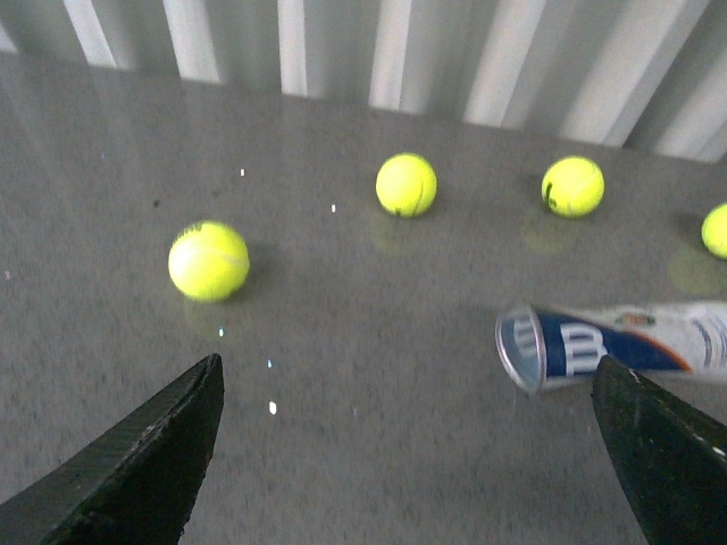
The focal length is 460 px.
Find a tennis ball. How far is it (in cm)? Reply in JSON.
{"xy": [208, 254], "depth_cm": 37.6}
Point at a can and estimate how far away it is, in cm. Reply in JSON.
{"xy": [551, 346], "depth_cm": 33.5}
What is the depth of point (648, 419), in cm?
8.3
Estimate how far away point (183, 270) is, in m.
0.379
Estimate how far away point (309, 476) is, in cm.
31.6
